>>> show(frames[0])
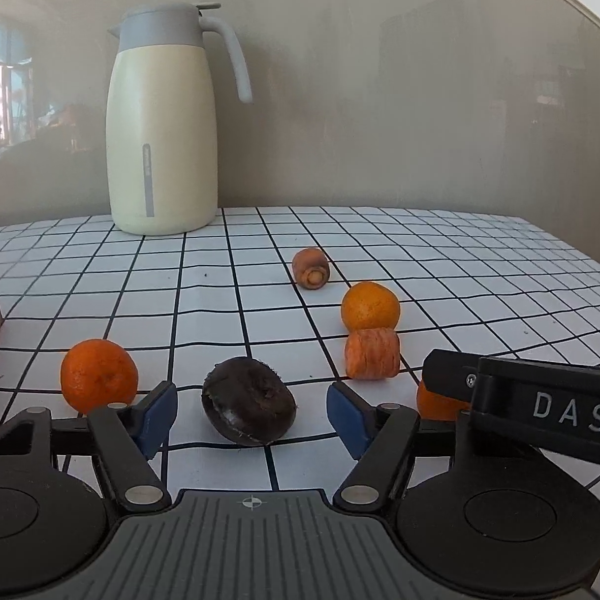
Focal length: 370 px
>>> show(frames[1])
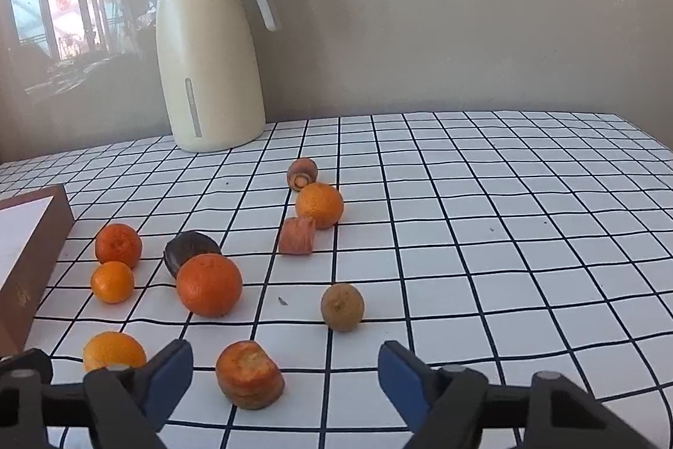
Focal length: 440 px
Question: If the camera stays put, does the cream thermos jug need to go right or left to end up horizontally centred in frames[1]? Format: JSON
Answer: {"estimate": "right"}

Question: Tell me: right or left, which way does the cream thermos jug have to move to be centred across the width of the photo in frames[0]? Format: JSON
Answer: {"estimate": "right"}

